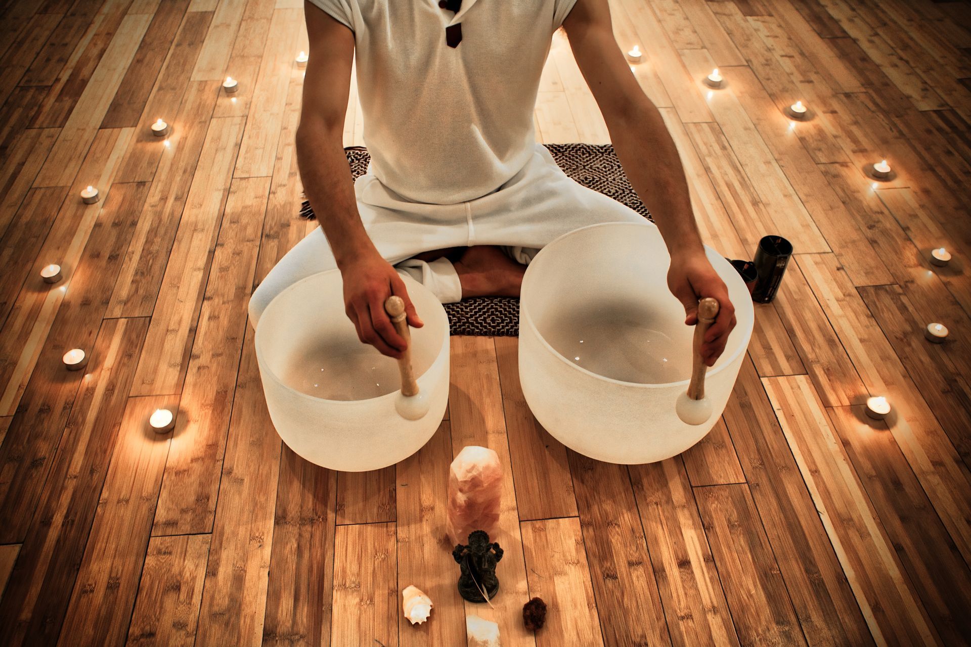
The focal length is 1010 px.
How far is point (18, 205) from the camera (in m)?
1.909
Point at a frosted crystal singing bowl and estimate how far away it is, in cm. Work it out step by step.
Position in the image: (617, 344)
Edge pixels: (582, 228), (654, 461)
Apparent size = √((654 - 582)² + (461 - 228)²) = 244 px
Physical size ≈ 37.5 cm
Distance from the camera = focal length · physical size / apparent size = 1010 · 37.5 / 244 = 155.2 cm
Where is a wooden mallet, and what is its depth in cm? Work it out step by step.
Position in the image: (696, 387)
Edge pixels: (691, 424), (707, 297)
Apparent size = √((707 - 691)² + (424 - 297)²) = 128 px
Physical size ≈ 15.7 cm
Distance from the camera = focal length · physical size / apparent size = 1010 · 15.7 / 128 = 123.9 cm
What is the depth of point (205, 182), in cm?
196.9
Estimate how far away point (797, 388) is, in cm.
159.8
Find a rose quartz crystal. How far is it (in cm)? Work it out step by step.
Position in the image: (474, 493)
Edge pixels: (466, 542), (480, 447)
Apparent size = √((480 - 466)² + (542 - 447)²) = 96 px
Physical size ≈ 12.5 cm
Distance from the camera = focal length · physical size / apparent size = 1010 · 12.5 / 96 = 131.5 cm
